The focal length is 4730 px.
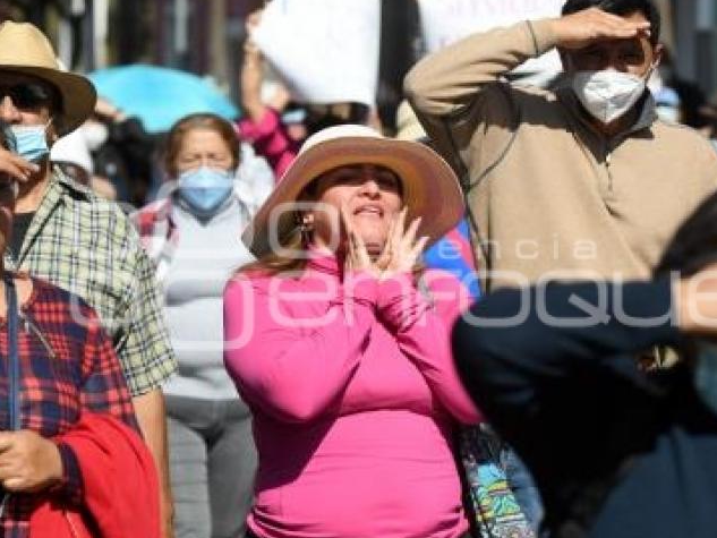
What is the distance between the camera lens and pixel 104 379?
994 centimetres

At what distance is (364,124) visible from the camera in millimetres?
19999

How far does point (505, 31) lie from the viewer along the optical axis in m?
12.2

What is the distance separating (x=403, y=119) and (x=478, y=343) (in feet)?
39.8

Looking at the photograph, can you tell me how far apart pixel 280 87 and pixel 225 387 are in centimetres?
890

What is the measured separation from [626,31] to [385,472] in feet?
5.49

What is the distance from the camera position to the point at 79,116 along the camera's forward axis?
1388 centimetres

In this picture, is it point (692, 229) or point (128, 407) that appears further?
point (128, 407)

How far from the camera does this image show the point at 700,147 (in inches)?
493

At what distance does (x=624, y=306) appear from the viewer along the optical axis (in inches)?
288

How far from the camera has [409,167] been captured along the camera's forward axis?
39.5ft

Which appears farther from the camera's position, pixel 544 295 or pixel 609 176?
pixel 609 176

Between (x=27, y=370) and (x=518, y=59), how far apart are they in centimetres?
287

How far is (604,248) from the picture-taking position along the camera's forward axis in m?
12.1

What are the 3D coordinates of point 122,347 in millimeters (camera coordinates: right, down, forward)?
(-601, 200, 12083)

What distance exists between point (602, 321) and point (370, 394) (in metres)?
3.68

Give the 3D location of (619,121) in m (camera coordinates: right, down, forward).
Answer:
(0.68, -0.38, 12.35)

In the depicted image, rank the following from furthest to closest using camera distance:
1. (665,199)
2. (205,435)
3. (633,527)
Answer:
(205,435), (665,199), (633,527)

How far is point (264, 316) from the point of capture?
11.2 m

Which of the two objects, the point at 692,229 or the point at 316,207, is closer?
the point at 692,229

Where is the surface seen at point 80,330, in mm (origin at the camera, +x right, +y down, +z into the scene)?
(-582, 128, 9926)

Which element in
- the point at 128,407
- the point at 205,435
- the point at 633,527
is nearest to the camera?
the point at 633,527

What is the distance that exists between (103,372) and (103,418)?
0.14 meters
